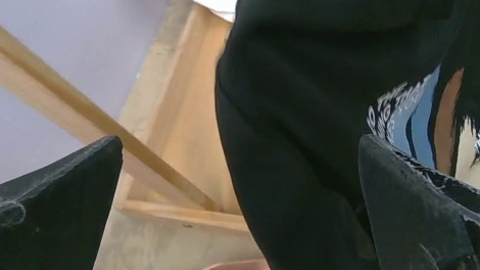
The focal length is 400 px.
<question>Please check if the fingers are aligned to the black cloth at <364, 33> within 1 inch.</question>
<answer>no</answer>
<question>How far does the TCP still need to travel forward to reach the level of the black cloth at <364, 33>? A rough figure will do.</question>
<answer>2 inches</answer>
